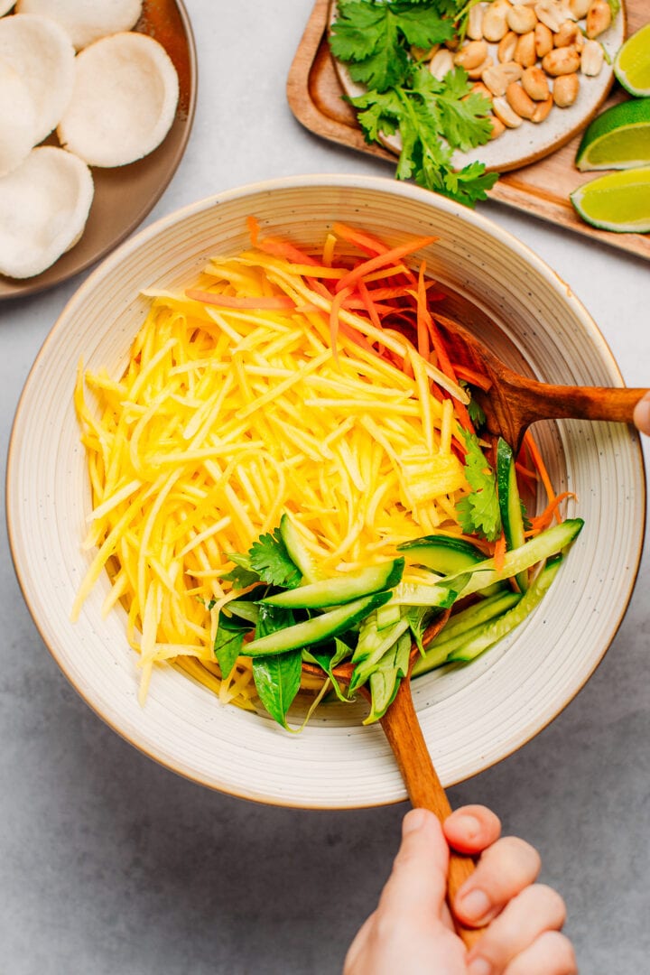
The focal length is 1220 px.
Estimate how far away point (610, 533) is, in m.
0.557
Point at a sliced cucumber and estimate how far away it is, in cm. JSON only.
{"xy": [487, 630], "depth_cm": 58.5}
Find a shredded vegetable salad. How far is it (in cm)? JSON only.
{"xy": [306, 479], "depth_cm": 57.7}
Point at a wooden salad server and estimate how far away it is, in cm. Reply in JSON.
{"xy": [419, 765], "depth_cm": 54.7}
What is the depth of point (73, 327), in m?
0.557
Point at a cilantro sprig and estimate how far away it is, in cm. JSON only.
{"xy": [480, 495], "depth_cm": 56.0}
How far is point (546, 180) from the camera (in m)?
0.668
